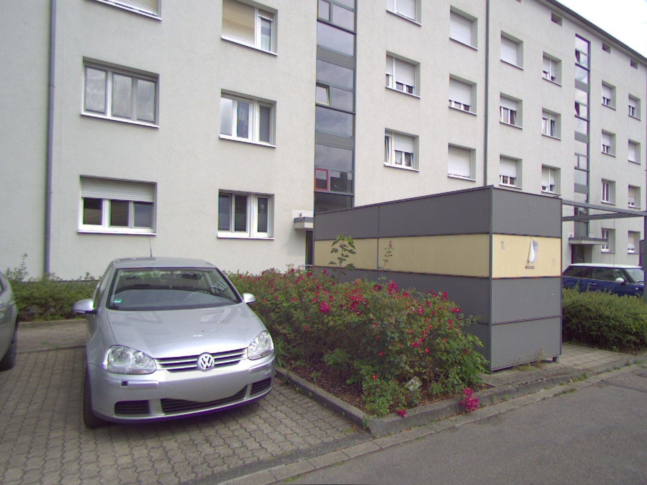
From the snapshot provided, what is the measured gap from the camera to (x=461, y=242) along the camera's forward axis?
17.2 ft

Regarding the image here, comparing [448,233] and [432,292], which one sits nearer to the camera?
[432,292]

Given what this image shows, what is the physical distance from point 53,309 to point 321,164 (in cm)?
1007

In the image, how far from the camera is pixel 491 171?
709 inches

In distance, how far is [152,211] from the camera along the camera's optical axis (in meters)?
10.9

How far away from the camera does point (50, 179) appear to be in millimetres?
9520

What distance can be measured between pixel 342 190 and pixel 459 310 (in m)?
10.3

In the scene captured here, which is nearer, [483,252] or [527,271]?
[483,252]

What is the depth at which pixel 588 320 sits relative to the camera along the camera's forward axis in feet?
22.3

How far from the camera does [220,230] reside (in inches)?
469

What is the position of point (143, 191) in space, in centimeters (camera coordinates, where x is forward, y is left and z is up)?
(1079, 482, 132)

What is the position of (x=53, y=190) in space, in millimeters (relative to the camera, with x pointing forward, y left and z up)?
(9547, 6362, 1174)

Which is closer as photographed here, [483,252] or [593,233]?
[483,252]

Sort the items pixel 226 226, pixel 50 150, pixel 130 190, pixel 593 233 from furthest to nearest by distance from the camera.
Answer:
pixel 593 233 → pixel 226 226 → pixel 130 190 → pixel 50 150

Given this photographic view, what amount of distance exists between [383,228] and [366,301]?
2515 millimetres

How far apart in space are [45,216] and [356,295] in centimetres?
857

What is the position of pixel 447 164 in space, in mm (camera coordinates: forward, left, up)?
(16934, -5308, 3201)

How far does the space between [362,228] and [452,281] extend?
2177 millimetres

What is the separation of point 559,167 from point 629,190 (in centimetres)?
903

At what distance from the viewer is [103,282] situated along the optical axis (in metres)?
4.36

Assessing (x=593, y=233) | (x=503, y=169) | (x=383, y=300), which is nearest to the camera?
(x=383, y=300)

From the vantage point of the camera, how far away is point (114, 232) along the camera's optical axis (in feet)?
33.4

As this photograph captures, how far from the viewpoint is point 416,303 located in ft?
14.6
